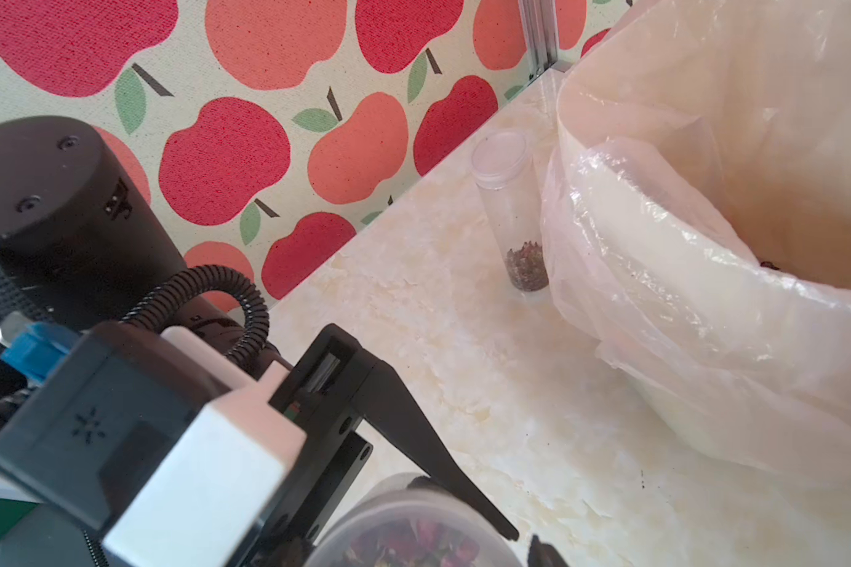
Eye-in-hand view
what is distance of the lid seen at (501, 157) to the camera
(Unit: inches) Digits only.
15

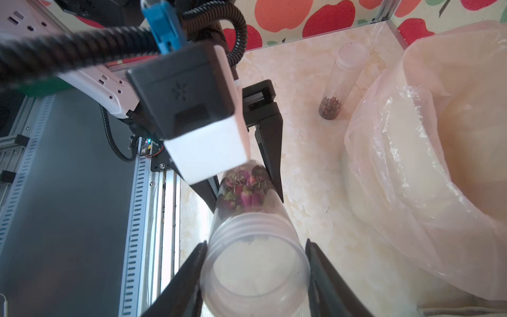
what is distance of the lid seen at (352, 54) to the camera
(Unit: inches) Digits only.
13

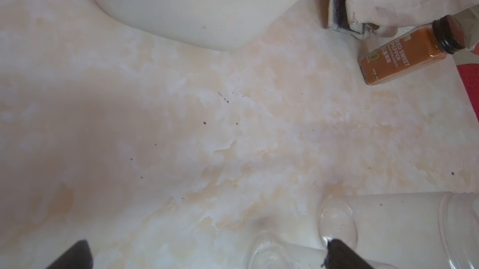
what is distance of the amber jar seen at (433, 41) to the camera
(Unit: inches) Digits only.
11

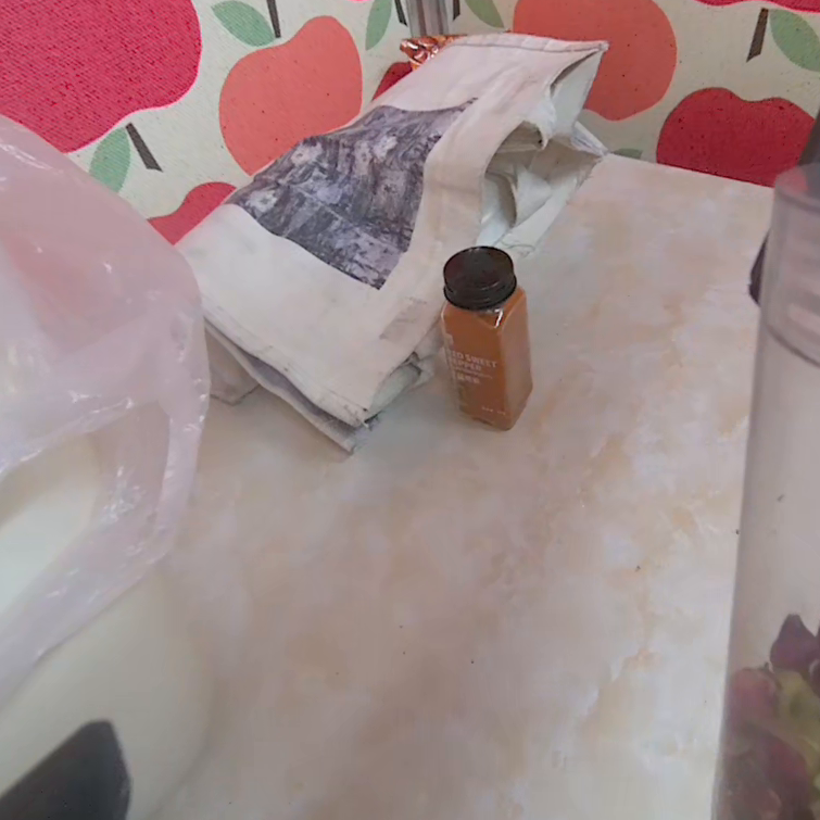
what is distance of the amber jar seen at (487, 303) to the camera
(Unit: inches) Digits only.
16

